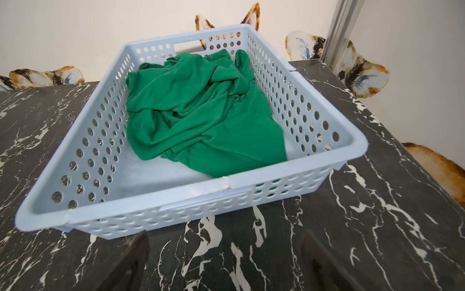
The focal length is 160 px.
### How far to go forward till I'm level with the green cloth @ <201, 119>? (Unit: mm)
Around 178 millimeters

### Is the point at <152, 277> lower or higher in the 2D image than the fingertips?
Lower

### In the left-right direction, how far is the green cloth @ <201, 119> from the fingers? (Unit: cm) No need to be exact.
Left 4 centimeters

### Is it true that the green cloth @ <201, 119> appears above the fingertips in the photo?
Yes

